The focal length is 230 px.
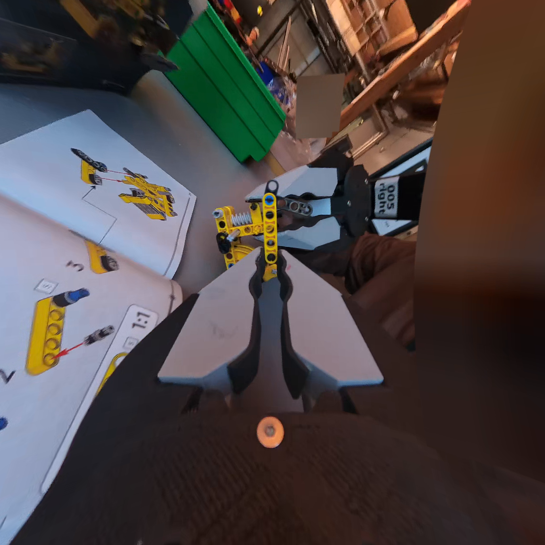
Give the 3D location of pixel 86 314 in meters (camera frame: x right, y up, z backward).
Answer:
(-0.073, -0.016, -0.090)

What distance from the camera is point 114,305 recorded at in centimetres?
9.9

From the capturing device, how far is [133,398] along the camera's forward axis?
0.060m

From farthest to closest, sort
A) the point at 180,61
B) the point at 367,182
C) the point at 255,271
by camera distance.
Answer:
the point at 180,61 > the point at 367,182 > the point at 255,271

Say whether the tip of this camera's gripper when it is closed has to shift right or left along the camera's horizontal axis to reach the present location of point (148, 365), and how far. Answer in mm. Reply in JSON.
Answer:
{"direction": "left", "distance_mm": 36}

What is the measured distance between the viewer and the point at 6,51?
0.411 feet

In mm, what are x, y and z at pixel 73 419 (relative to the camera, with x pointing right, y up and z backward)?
(-68, -50, -78)

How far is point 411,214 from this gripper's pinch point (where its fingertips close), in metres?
0.155

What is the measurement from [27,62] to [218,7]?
16.898 ft

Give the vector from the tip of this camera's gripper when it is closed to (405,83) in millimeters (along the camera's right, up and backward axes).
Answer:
(2891, 4086, -4819)

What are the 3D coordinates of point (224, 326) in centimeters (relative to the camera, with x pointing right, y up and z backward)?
(-1.7, -1.9, -8.1)

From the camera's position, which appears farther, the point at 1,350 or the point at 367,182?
the point at 367,182

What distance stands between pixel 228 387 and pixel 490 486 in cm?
24.2

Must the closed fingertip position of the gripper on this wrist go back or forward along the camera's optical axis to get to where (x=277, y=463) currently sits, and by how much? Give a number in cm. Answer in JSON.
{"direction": "back", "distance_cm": 10.7}

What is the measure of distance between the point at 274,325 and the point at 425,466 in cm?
19.1

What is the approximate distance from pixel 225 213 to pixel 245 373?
0.116 metres

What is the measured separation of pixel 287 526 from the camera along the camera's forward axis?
0.126ft

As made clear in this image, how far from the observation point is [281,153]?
69.5 centimetres

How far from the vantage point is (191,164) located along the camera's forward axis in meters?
0.271

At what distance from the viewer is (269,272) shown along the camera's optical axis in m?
0.157

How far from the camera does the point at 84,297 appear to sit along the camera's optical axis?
0.301 feet

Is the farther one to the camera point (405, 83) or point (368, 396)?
point (405, 83)

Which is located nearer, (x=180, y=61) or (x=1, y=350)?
(x=1, y=350)

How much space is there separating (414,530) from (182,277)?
0.164 metres

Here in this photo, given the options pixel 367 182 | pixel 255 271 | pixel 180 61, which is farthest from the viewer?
pixel 180 61

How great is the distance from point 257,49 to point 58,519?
663.5 cm

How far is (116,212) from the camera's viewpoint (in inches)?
5.77
